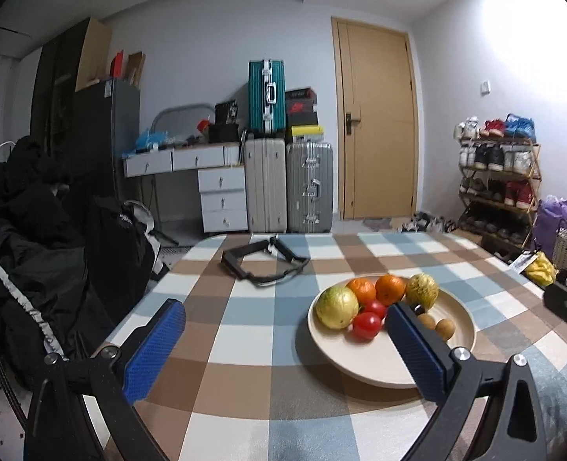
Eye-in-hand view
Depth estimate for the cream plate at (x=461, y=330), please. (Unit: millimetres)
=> Looks like 203 mm.
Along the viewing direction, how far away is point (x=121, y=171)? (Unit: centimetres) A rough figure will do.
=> Close to 159 cm.
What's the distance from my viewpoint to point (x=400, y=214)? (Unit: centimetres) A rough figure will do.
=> Roughly 242 cm.
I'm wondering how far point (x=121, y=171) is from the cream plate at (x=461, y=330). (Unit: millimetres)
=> Somewhere around 2139 mm.
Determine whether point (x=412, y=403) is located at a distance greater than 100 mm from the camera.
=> Yes.
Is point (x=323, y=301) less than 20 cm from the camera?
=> No.
